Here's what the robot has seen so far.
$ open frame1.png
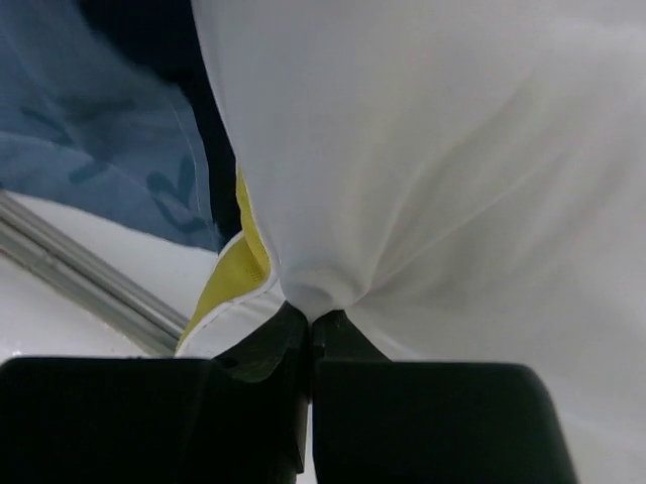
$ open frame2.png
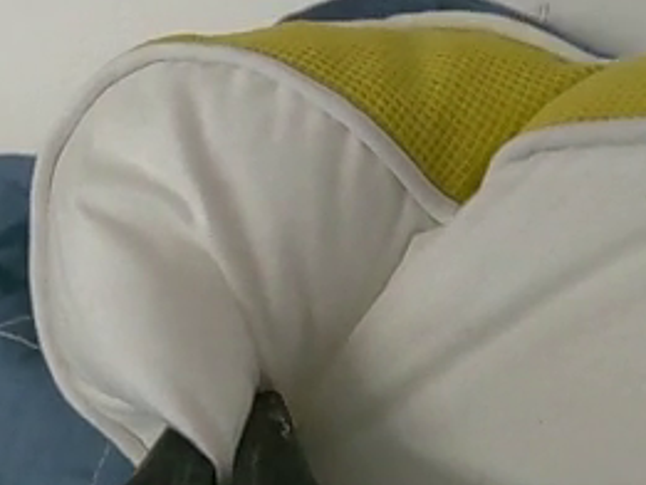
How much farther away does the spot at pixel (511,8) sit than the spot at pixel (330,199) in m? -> about 0.145 meters
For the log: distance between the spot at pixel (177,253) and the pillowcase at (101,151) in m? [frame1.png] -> about 0.078 meters
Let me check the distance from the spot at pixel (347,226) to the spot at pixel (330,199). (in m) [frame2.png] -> about 0.005 meters
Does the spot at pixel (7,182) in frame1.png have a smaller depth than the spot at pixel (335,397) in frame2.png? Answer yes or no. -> no
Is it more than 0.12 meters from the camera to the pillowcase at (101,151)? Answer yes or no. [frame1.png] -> yes
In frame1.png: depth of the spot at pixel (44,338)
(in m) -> about 0.326 meters
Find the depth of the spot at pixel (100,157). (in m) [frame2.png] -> about 0.153 meters
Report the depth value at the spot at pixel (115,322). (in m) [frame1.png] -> about 0.306 meters
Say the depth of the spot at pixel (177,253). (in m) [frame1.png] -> about 0.269 meters
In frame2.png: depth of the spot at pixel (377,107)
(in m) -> about 0.156 meters
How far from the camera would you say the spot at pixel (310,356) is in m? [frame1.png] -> about 0.078 meters
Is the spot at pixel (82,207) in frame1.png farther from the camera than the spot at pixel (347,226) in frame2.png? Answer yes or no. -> yes
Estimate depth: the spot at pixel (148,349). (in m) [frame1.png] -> about 0.309 meters
